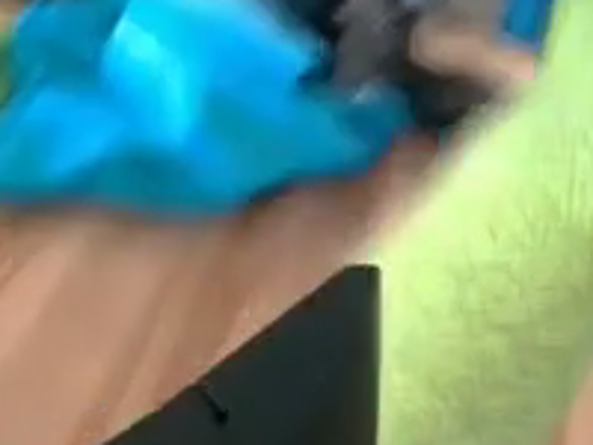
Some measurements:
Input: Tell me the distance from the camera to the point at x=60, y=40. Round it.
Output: 0.47 metres.
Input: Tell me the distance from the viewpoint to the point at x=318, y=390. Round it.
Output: 0.08 metres.
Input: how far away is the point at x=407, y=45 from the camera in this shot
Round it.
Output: 0.58 metres.
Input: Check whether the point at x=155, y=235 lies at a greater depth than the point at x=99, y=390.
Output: Yes.
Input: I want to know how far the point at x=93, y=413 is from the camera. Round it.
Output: 0.36 metres.
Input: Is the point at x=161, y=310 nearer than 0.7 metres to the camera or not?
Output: Yes.
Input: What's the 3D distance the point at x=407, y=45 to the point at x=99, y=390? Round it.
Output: 0.31 metres.
